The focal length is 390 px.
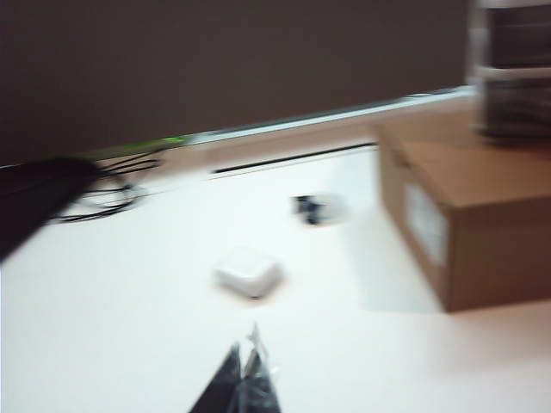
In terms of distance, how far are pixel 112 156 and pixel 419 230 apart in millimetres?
564

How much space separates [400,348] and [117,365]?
0.203 meters

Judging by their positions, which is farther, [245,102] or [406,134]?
[245,102]

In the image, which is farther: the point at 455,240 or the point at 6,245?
the point at 6,245

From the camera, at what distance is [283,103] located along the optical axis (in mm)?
669

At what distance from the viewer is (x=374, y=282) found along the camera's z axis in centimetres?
32.7

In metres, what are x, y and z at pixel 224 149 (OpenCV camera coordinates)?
(-0.097, -0.097, 0.646)

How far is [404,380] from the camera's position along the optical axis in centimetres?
24.7

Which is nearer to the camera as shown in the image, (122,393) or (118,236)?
(122,393)

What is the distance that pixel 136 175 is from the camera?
59.2 centimetres

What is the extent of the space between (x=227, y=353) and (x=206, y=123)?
473 mm

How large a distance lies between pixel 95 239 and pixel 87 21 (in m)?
0.345

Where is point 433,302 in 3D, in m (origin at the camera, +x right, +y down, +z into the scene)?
(0.115, 0.072, 0.300)

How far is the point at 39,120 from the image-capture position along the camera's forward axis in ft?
2.112

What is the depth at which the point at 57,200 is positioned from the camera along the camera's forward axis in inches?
20.09

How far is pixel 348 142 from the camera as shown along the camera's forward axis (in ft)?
1.975

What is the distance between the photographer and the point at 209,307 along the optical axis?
1.073ft

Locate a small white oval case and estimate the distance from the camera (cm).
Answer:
[248, 273], 32.6 cm
